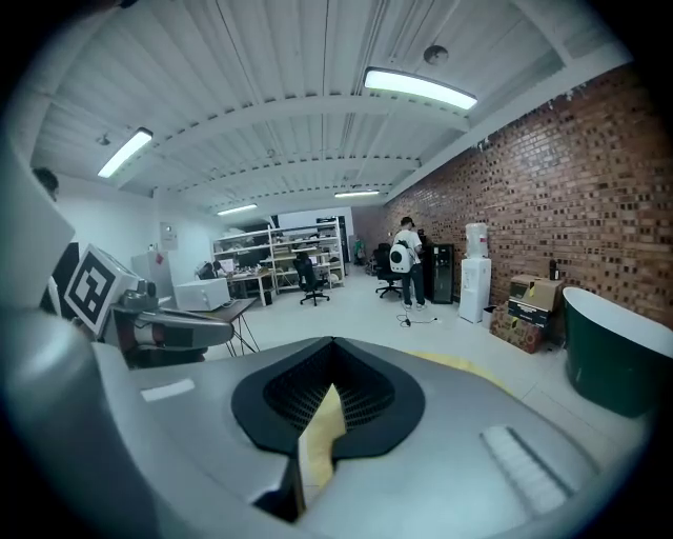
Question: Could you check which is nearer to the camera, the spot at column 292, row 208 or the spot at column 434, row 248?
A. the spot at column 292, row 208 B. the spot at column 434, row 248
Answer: B

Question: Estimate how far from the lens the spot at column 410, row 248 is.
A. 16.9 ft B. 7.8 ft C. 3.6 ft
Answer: B

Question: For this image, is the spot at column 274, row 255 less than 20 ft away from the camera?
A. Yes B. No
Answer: A

